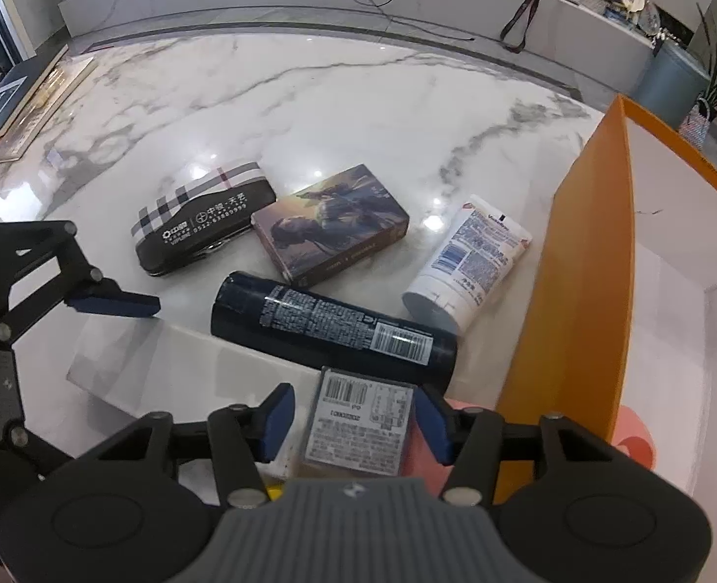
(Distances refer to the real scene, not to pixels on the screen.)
The vector from point (130, 76) to point (585, 42) has a length of 1592 millimetres.
The vector from point (352, 20) to point (612, 316) has a length of 1549 millimetres.
The vector from point (515, 27) to point (347, 431) has a length of 1619 millimetres.
When point (130, 76) and point (347, 431) are compared by camera distance, the farther is point (130, 76).
Point (585, 42) sits 1035 millimetres from the camera.
